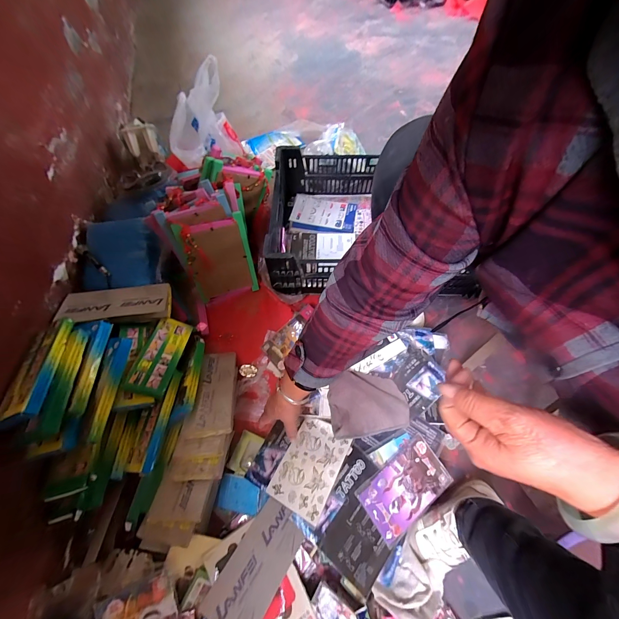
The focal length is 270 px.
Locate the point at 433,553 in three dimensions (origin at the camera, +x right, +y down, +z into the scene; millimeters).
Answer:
(211, 415, 455)

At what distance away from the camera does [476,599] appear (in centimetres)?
47.6

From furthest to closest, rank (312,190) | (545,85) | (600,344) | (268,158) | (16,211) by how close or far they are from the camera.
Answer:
1. (268,158)
2. (312,190)
3. (16,211)
4. (600,344)
5. (545,85)

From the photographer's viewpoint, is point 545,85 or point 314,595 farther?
point 314,595

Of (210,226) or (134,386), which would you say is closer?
(134,386)

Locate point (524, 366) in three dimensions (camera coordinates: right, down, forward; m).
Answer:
(0.526, 0.140, 0.654)

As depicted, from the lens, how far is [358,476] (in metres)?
0.49

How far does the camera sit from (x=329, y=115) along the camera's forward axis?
3.907ft

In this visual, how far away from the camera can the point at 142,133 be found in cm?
99.3

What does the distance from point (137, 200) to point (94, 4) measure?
1.52 m

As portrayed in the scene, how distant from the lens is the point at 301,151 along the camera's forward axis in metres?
0.78

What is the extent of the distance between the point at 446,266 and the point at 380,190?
0.19 m

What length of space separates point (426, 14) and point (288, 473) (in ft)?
8.36

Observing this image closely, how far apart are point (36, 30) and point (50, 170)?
0.58 meters

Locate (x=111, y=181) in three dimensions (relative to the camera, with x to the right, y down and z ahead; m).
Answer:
(-0.705, -0.458, 0.953)

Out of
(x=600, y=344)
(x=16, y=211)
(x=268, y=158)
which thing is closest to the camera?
(x=600, y=344)

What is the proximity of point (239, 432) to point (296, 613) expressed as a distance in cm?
30.5

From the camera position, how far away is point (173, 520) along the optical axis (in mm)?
446

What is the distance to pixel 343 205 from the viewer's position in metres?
0.86

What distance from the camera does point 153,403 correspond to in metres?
0.51

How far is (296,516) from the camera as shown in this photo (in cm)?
45.6

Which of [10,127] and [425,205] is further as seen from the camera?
[10,127]

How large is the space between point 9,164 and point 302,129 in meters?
0.89
